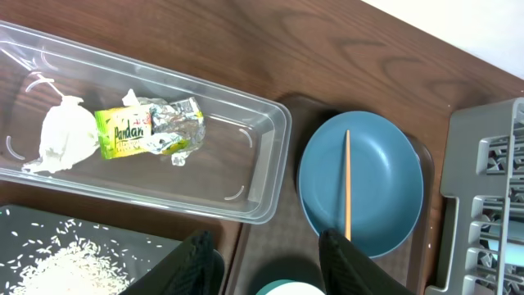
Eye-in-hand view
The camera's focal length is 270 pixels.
the blue plate located at (386,172) separation from fingertips: 38.2 cm
tool tip to the brown tray located at (277,248): 29.4 cm
